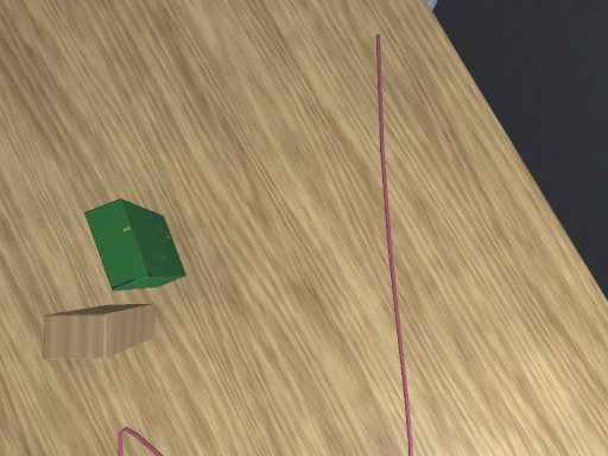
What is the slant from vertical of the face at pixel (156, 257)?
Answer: 0 deg
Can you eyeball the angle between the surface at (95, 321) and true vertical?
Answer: 88 deg
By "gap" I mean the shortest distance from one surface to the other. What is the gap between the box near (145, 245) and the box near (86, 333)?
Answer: 0.5 in
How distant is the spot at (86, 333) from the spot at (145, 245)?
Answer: 2.4 in
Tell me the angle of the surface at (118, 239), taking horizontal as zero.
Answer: 0 deg
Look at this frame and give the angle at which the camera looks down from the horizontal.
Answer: 84 deg
